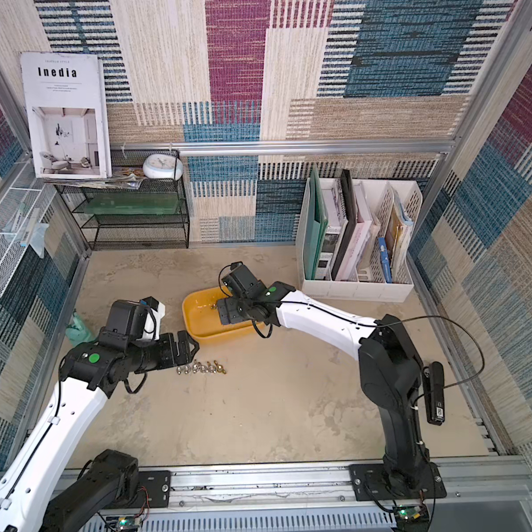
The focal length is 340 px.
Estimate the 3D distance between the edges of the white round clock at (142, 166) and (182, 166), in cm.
10.5
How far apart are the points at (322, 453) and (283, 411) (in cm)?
12.7
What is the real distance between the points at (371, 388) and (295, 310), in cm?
17.7
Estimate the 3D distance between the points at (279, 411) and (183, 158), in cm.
75.9
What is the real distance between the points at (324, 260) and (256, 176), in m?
0.340
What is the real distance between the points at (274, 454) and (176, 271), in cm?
64.4
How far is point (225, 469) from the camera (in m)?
0.782
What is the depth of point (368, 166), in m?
1.045
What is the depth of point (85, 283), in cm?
113.3
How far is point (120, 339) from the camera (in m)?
0.553
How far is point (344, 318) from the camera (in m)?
0.566
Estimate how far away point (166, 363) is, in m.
0.648
